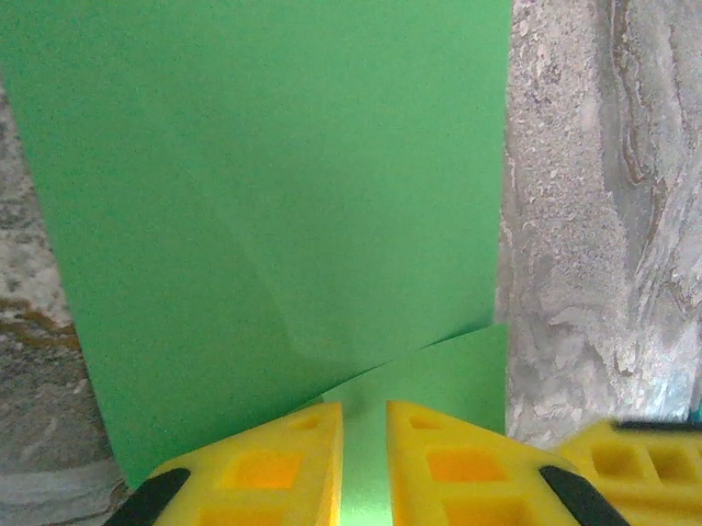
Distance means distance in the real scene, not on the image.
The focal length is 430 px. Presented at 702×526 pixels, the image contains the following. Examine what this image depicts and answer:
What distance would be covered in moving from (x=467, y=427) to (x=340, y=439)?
0.024 m

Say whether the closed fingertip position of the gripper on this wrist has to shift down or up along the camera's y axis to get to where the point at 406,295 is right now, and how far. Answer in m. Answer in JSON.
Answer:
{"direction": "up", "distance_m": 0.027}

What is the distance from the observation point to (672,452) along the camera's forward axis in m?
0.105

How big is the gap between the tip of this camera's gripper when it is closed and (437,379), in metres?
0.032

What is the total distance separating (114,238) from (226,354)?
0.028m

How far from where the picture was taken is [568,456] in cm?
10.8

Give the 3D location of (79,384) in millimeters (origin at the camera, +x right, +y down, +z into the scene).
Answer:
(-42, 18, 64)

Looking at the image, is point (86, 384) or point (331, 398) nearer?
point (86, 384)

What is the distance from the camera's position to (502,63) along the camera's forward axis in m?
0.110

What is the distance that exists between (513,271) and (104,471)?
11.6 centimetres

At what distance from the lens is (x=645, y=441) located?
0.108 metres

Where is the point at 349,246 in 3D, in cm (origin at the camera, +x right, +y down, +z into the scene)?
(-0.1, -0.4, 9.1)

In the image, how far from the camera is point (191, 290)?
0.072 metres

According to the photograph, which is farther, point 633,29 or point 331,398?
point 633,29

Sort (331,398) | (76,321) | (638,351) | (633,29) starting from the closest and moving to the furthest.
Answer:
(76,321)
(331,398)
(633,29)
(638,351)

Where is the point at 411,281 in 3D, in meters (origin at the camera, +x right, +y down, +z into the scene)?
(0.014, 0.004, 0.106)

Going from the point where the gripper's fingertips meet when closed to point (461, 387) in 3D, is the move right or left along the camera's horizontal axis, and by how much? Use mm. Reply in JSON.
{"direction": "right", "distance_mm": 29}

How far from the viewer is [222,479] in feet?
0.201

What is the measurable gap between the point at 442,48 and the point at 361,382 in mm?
78

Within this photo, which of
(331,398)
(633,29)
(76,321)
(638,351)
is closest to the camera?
(76,321)

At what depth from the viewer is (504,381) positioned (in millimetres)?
136

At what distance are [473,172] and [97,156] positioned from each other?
0.279 feet

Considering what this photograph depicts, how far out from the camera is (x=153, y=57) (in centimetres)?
6.1

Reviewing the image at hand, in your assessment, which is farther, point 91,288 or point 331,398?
point 331,398

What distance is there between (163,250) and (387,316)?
54 millimetres

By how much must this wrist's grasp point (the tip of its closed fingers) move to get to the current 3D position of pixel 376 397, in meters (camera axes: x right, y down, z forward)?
(0.004, -0.003, 0.011)

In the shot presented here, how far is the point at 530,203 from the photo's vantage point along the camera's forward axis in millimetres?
133
